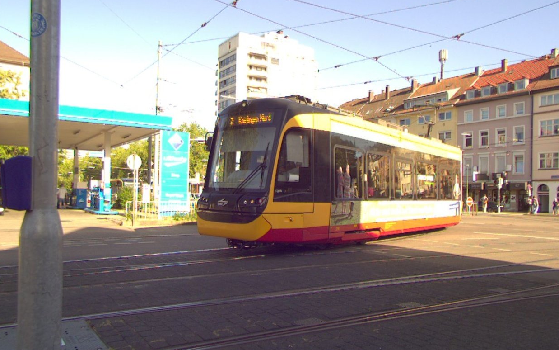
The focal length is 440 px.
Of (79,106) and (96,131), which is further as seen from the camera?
(96,131)

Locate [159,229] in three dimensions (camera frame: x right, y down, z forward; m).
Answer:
(-4.32, 1.89, 15.50)

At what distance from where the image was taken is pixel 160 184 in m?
19.2

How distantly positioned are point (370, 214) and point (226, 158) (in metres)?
4.25

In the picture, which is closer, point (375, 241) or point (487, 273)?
point (487, 273)

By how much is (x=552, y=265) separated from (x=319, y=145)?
16.8 feet

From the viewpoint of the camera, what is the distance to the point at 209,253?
942cm

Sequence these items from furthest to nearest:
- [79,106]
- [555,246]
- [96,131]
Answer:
[96,131] > [79,106] > [555,246]

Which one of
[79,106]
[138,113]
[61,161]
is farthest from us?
[61,161]

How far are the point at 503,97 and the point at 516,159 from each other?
7.91m

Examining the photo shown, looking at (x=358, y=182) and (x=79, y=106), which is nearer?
(x=358, y=182)

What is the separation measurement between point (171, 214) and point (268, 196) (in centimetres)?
1010

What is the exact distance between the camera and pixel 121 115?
73.1 ft

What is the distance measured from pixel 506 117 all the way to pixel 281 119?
193 feet

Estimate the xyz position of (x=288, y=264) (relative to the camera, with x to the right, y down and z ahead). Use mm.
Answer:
(149, 1603, 8271)

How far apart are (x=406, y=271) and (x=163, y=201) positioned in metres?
13.4

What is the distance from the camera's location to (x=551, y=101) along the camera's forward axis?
56630 mm

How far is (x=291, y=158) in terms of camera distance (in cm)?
1093

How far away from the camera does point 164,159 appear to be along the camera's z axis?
1933 centimetres

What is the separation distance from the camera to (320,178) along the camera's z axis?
33.5ft

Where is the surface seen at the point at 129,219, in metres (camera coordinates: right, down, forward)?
(-6.02, 1.69, 17.29)

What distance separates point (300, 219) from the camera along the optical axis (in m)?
9.74

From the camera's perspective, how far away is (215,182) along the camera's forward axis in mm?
10499
